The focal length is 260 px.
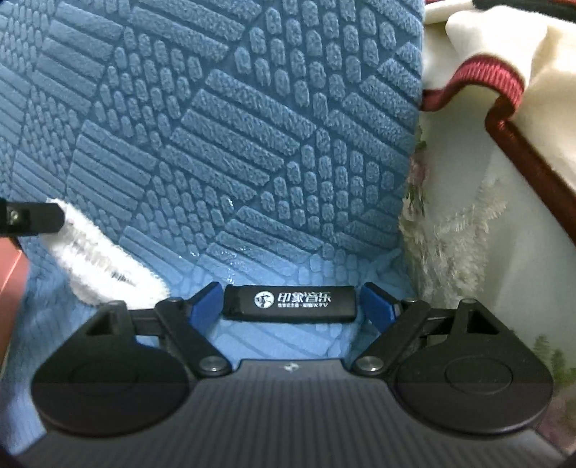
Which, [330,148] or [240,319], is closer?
[330,148]

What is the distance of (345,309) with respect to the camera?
15.1 cm

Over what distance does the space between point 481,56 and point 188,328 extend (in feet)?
0.413

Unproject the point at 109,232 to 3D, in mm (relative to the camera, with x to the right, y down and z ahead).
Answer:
(-136, 8, 167)

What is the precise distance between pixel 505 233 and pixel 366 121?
0.085 metres

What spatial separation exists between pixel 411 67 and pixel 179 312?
0.145m

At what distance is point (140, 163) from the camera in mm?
140

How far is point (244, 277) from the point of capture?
17.7cm

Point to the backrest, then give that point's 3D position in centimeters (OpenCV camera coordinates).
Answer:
[234, 126], at (-2.9, -4.8, 12.8)

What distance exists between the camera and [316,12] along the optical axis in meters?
0.092

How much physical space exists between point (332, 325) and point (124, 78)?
185mm

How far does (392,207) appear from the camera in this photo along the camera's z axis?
15.9 cm

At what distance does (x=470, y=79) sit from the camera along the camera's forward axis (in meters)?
0.062

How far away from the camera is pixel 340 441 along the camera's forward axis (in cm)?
3.5

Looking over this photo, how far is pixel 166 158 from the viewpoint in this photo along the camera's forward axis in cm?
13.8

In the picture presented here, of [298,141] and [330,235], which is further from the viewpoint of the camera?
[330,235]

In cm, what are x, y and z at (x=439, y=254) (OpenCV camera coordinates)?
(8.0, 1.8, 12.9)

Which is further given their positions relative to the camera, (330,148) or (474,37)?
(330,148)
